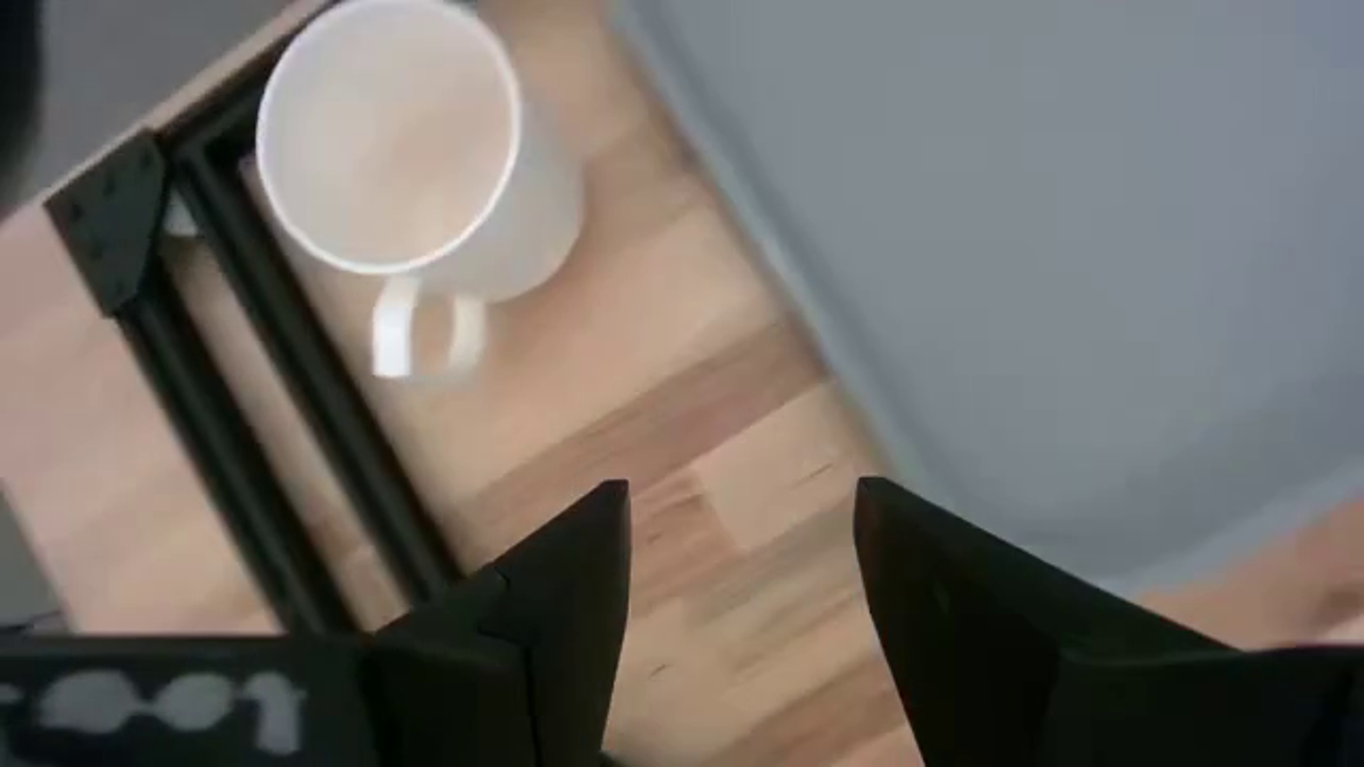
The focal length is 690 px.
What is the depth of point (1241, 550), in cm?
23.4
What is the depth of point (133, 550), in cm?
31.2
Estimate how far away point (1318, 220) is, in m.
0.252
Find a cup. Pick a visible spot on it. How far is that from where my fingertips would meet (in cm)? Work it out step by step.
Where the fingertips would meet: at (750, 511), depth ~ 11.0 cm
Cup: at (418, 171), depth ~ 29.8 cm
Forward = object depth - fingertip depth = 29.8 - 11.0 = 18.8 cm
Right of the fingertips ~ -12.6 cm
Down from the fingertips ~ -11.4 cm
Distance = sqrt(forward**2 + right**2 + down**2) = sqrt(18.8**2 + (-12.6)**2 + (-11.4)**2) = 25.3 cm
